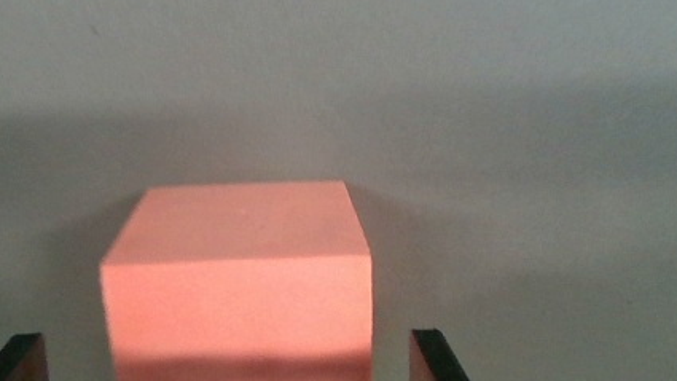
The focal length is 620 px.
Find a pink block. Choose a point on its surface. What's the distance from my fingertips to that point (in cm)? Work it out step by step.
Where the fingertips would meet: pixel (230, 340), depth ≈ 16.4 cm
Pink block: pixel (238, 284), depth ≈ 13.8 cm
Ahead = object depth - fingertip depth = 13.8 - 16.4 = -2.6 cm
Right of the fingertips ≈ 0.3 cm
Down from the fingertips ≈ -2.2 cm
Straight-line distance = √(ahead² + right² + down²) = √((-2.6)² + 0.3² + (-2.2)²) = 3.4 cm
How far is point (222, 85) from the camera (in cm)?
18.9
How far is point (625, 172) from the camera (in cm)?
19.1
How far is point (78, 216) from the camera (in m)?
0.198
